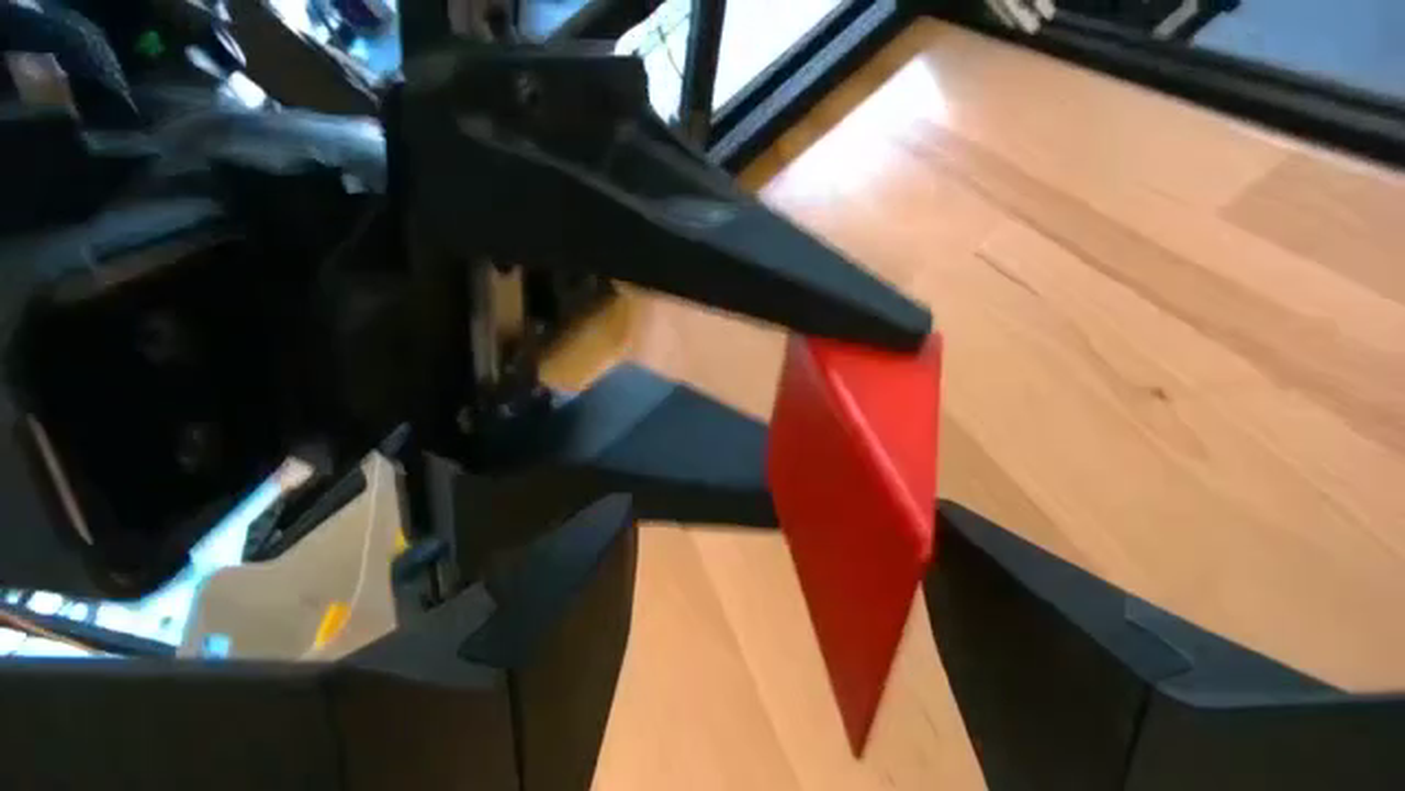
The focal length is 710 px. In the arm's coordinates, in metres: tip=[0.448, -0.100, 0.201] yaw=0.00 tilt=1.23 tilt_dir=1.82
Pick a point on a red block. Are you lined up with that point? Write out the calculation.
Red block: at (850, 458)
Where the gripper would land, going straight down: below the image
Offset right in the image ≈ 0.017 m
Offset up in the image ≈ -0.002 m
Image right, in the arm's axes = (cos(yaw), sin(yaw)) = (cos(0.00), sin(0.00)) = (1.000, 0.000)
Image up, in the arm's axes = (-sin(yaw), cos(yaw)) = (0.000, 1.000)
Move = offset right · image right + offset up · image up = 0.017 · (1.000, 0.000) + (-0.002) · (0.000, 1.000) = (0.017, -0.002) m
Target = tip + move = (0.448, -0.100) + (0.017, -0.002) = (0.465, -0.102) m
Length of the move = √(0.017² + (-0.002)²) = 0.017 m
Lined up (within 0.02 m)? 0.017 < 0.02, so yes
